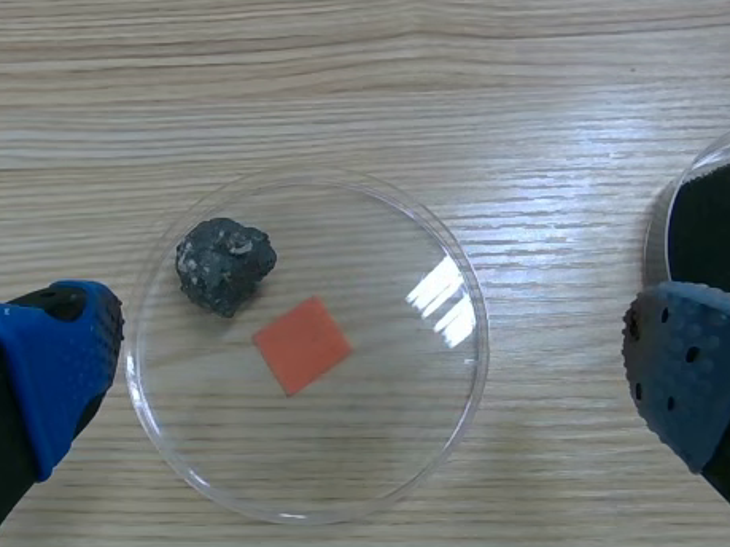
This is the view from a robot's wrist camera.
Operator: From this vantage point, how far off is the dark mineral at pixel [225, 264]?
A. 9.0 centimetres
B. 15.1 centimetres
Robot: B. 15.1 centimetres
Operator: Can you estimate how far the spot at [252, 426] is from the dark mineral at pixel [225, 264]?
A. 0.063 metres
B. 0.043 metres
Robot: B. 0.043 metres
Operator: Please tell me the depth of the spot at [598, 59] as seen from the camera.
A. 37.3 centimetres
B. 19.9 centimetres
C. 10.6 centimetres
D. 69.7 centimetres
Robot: B. 19.9 centimetres
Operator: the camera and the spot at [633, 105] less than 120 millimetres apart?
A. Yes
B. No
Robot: B. No
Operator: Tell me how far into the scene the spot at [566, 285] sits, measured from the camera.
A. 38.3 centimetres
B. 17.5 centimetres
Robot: B. 17.5 centimetres
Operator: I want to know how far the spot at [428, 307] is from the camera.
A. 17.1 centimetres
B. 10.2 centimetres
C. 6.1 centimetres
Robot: A. 17.1 centimetres
